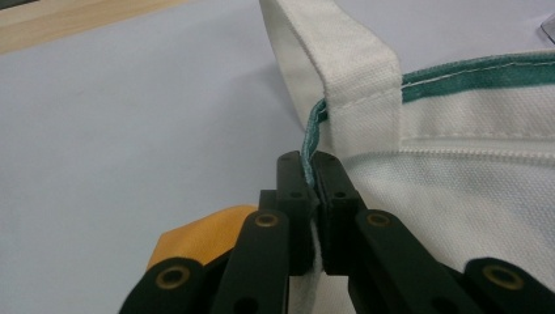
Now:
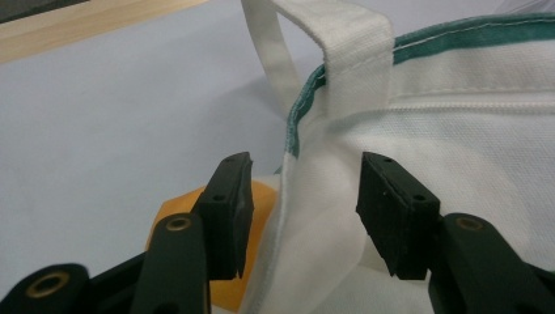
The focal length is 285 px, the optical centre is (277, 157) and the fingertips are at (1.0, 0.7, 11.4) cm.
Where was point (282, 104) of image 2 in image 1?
[301, 113]
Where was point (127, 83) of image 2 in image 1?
[130, 82]
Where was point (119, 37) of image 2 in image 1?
[124, 29]
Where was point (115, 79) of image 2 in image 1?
[117, 77]
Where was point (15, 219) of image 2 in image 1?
out of view
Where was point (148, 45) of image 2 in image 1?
[155, 39]
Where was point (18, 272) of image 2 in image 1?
out of view
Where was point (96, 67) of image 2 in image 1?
[96, 63]
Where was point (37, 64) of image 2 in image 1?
[31, 58]
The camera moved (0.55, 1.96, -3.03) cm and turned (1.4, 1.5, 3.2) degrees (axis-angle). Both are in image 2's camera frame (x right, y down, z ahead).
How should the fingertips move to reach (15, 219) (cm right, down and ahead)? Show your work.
Match in image 1: out of view, so can't triangulate
Depth ~ 19.7 cm
Right of the camera ~ -18.3 cm
Down from the camera ~ 4.3 cm
Offset = (right, down, depth) - fingertips = (-18.3, 4.3, 19.7) - (1.0, 0.7, 11.4) = (-19.3, 3.6, 8.3) cm
Would the fingertips close on that exact spot? no
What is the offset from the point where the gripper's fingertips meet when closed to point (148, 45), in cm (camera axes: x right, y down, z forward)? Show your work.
Match in image 1: (155, 39)
Lens distortion: small
With the camera's turn undone = (155, 39) rotated by (-1.4, -1.5, -3.2) degrees = (141, 53)
Disparity in y = 53 - 45 = 8 px, too small to triangulate
Depth ~ 26.2 cm
Right of the camera ~ -12.0 cm
Down from the camera ~ -10.4 cm
Offset = (right, down, depth) - fingertips = (-12.0, -10.4, 26.2) - (1.0, 0.7, 11.4) = (-13.0, -11.1, 14.8) cm
Would the fingertips close on that exact spot? no
